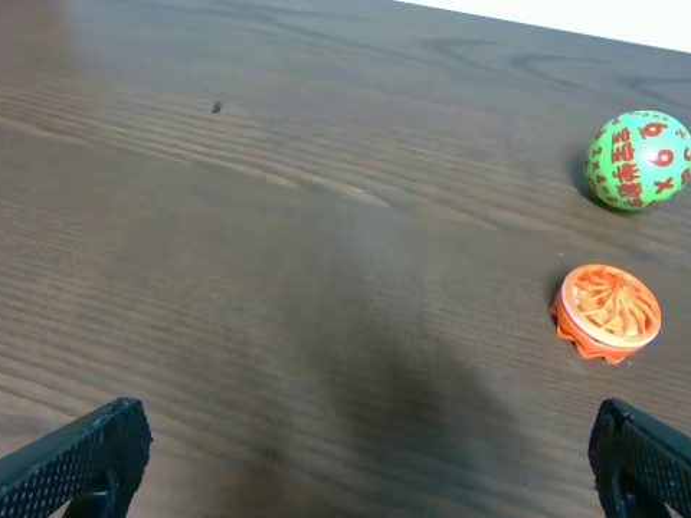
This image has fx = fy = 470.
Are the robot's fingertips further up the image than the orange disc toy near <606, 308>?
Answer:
No.
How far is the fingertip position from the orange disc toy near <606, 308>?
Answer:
19.6 cm.
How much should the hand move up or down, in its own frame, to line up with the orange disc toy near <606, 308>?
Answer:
5.8 cm down.
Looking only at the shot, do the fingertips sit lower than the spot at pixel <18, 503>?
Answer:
No.
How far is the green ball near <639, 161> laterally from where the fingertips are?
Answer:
17.4 cm to the right.
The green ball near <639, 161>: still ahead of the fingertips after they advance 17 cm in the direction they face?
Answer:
Yes.
